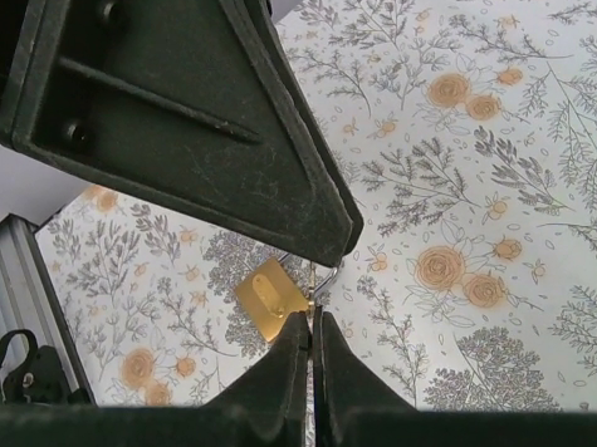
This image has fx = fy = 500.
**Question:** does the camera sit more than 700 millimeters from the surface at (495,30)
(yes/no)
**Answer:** no

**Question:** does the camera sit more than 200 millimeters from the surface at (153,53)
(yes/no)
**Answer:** no

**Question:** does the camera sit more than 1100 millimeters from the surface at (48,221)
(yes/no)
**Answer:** no

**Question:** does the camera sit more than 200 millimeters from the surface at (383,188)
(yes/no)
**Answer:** yes

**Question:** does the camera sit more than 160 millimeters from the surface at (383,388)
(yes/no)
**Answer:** no

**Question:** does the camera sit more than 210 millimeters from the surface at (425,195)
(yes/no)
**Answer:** yes

